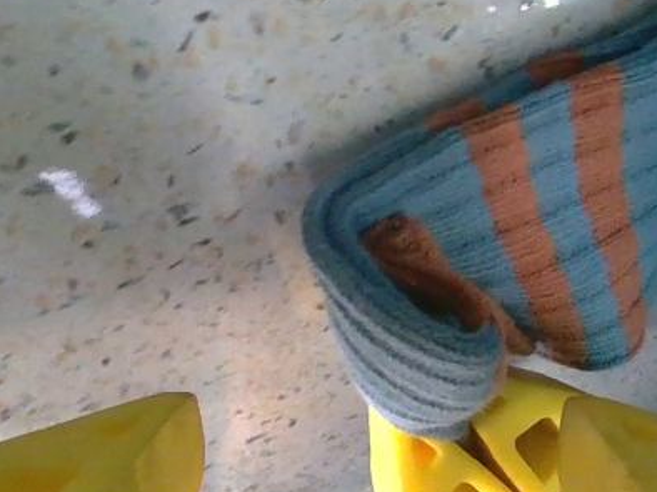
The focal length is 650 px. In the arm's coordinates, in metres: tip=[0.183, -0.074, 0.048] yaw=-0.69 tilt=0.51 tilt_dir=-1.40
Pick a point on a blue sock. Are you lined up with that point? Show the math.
Blue sock: at (552, 209)
Where the gripper would land: (323, 301)
Error right in the image ≈ 0.048 m
Error up in the image ≈ -0.002 m
Image right, in the arm's axes = (cos(yaw), sin(yaw)) = (cos(-0.69), sin(-0.69)) = (0.771, -0.637)
Image up, in the arm's axes = (-sin(yaw), cos(yaw)) = (0.637, 0.771)
Move = error right * image right + error up * image up = 0.048 * (0.771, -0.637) + (-0.002) * (0.637, 0.771) = (0.036, -0.032) m
New position = tip + move = (0.183, -0.074) + (0.036, -0.032) = (0.219, -0.106) m
Distance to move = sqrt(0.036^2 + (-0.032)^2) = 0.048 m
Lined up (within 0.02 m)? 0.048 >= 0.02, so no
